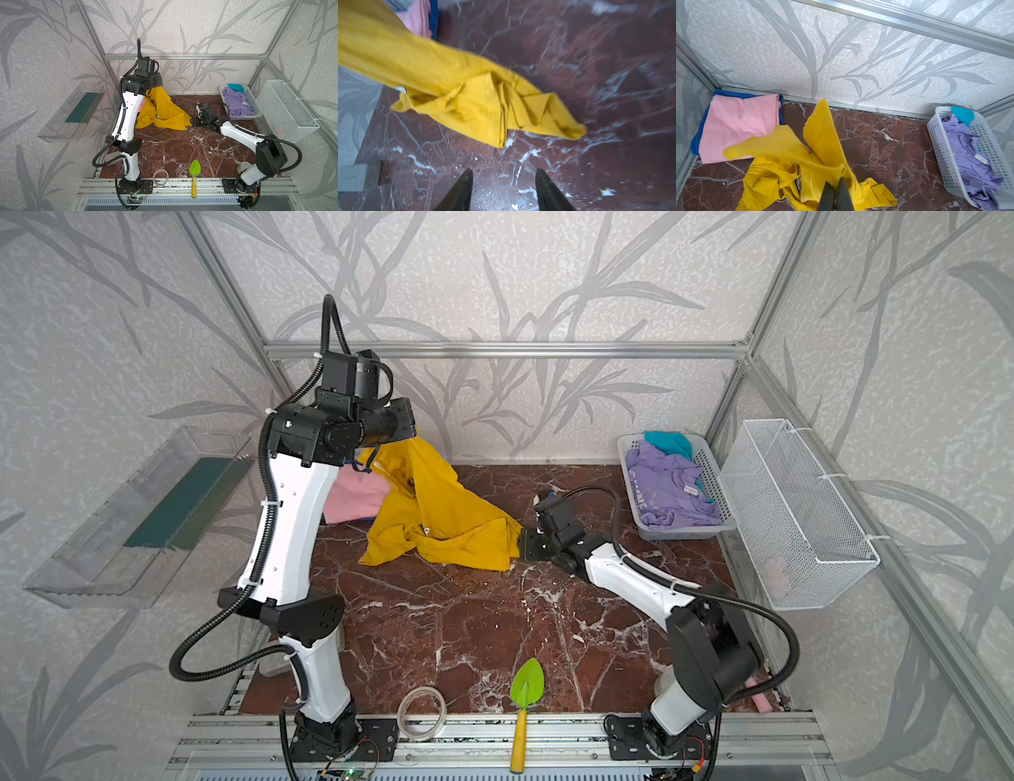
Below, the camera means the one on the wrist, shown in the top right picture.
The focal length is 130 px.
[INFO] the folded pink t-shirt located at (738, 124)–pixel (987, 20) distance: 74.7 cm.
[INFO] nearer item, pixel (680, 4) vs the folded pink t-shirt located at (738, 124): Pixel (680, 4).
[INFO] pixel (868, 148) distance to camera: 55.2 cm.
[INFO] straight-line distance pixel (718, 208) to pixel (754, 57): 43.0 cm.
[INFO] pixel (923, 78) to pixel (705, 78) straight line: 79.1 cm.
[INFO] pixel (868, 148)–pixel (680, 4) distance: 66.0 cm.
